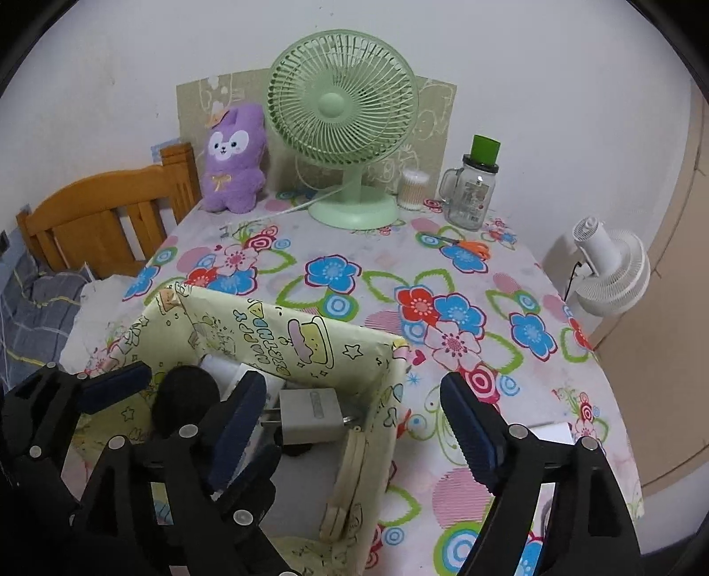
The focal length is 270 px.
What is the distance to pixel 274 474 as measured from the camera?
0.177 m

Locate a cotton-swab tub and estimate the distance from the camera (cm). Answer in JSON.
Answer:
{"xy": [412, 188], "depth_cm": 49.7}

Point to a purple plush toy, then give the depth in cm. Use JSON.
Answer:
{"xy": [235, 160], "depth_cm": 41.6}

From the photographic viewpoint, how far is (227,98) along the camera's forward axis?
396 millimetres

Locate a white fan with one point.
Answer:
[612, 266]

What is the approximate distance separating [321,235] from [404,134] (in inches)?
8.08

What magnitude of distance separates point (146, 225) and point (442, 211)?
0.727 metres

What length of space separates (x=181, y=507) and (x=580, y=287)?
0.877m

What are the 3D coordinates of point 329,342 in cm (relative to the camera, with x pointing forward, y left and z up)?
(18.0, 1.5, -2.6)

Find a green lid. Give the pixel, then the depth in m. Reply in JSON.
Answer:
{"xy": [485, 150], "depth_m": 0.382}

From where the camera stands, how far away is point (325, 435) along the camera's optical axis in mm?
184

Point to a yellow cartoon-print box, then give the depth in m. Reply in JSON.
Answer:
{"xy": [284, 337], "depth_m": 0.188}

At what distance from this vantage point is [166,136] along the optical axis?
42.7cm

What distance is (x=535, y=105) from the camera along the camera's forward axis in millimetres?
390

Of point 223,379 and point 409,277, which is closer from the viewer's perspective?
point 223,379

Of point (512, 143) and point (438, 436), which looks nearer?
point (438, 436)

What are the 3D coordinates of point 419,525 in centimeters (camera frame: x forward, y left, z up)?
(15.6, -5.3, -17.3)

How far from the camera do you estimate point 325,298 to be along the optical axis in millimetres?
325

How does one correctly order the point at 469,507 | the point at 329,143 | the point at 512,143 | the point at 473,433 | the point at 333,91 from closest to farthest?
the point at 473,433 → the point at 469,507 → the point at 333,91 → the point at 329,143 → the point at 512,143

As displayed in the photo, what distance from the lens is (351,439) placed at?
0.147 metres

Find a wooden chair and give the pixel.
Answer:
[107,217]

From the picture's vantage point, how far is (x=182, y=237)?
1.353ft

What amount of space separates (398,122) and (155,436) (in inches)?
17.29
